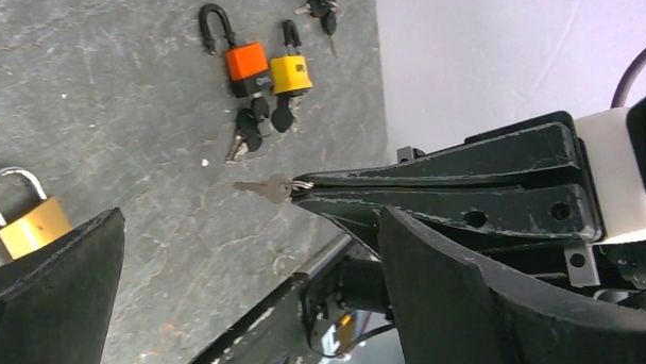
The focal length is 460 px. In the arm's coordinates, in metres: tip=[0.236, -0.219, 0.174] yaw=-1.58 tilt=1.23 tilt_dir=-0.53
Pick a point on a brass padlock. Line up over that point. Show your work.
Brass padlock: at (30, 233)
Spot straight below the gripper: (0, 211)
Error right in the image ≈ 0.011 m
Error up in the image ≈ -0.012 m
Image right, in the arm's axes = (cos(yaw), sin(yaw)) = (cos(-1.58), sin(-1.58)) = (-0.009, -1.000)
Image up, in the arm's axes = (-sin(yaw), cos(yaw)) = (1.000, -0.009)
Move = error right · image right + error up · image up = 0.011 · (-0.009, -1.000) + (-0.012) · (1.000, -0.009) = (-0.012, -0.011) m
Target = tip + move = (0.236, -0.219) + (-0.012, -0.011) = (0.224, -0.230) m
Length of the move = √((-0.012)² + (-0.011)²) = 0.016 m
Lined up already (within 0.02 m)? 0.016 < 0.02, so yes
